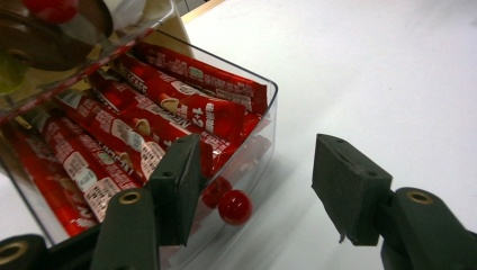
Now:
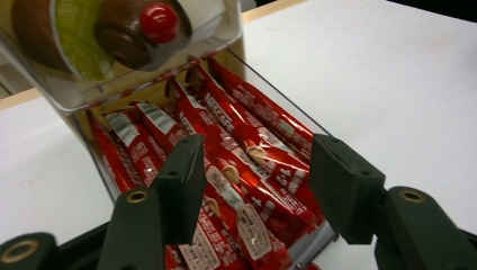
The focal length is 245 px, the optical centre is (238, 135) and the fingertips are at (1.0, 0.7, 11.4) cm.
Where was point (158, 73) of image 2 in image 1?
[79, 69]
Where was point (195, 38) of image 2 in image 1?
[119, 22]
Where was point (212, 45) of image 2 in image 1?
[141, 28]
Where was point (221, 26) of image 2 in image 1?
[149, 5]
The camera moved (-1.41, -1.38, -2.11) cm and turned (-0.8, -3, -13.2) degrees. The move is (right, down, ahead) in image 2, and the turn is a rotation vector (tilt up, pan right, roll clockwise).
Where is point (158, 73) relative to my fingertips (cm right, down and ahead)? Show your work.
Same point in image 1: (79, 69)
Lens distortion: small
With the camera's turn undone = (79, 69) rotated by (0.8, 3, 13.2) degrees = (115, 35)
Parallax in x = 115 − 158 = -43 px
Pixels from centre = 115 − 238 = -123 px
Depth = (focal length × move right − pixels from centre × move ahead) ÷ parallax = (245 × (-1.41) − (-123) × (-2.11)) ÷ (-43) = (-345.45 − 259.53) ÷ (-43) = -604.98 ÷ (-43) = 14.1 cm
Right of the camera = (x − centre x) × depth ÷ focal length = (158 − 238) × 14.1 ÷ 245 = -4.6 cm
Down from the camera = (y − centre y) × depth ÷ focal length = (73 − 135) × 14.1 ÷ 245 = -3.6 cm
From the fingertips = (right, down, depth) − fingertips = (-4.6, -3.6, 14.1) − (1.0, 0.7, 11.4) = (-5.6, -4.3, 2.7) cm
Would closing now pinch that exact spot? no
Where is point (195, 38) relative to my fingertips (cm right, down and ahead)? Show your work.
Same point in image 1: (119, 22)
Lens distortion: small
With the camera's turn undone = (119, 22) rotated by (0.8, 3, 13.2) degrees = (162, -2)
Parallax in y = -2 − 38 = -40 px
Pixels from centre = -2 − 135 = -137 px
Depth = (focal length × move down − pixels from centre × move ahead) ÷ parallax = (245 × (-1.38) − (-137) × (-2.11)) ÷ (-40) = (-338.1 − 289.07) ÷ (-40) = -627.17 ÷ (-40) = 15.7 cm
Right of the camera = (x − centre x) × depth ÷ focal length = (195 − 238) × 15.7 ÷ 245 = -2.8 cm
Down from the camera = (y − centre y) × depth ÷ focal length = (38 − 135) × 15.7 ÷ 245 = -6.2 cm
From the fingertips = (right, down, depth) − fingertips = (-2.8, -6.2, 15.7) − (1.0, 0.7, 11.4) = (-3.8, -6.9, 4.3) cm
Would closing now pinch that exact spot? no
